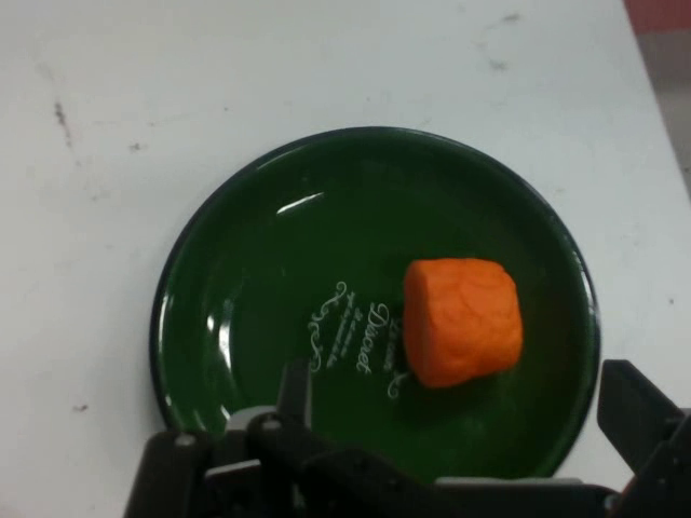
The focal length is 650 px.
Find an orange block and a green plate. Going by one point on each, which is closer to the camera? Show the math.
Orange block: pixel (461, 322), depth ≈ 29.7 cm
Green plate: pixel (248, 260), depth ≈ 36.9 cm
Compare the depths: 29.7 < 36.9
Answer: orange block
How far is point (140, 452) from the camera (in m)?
0.335
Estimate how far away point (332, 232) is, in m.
0.379
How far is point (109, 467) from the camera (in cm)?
33.3
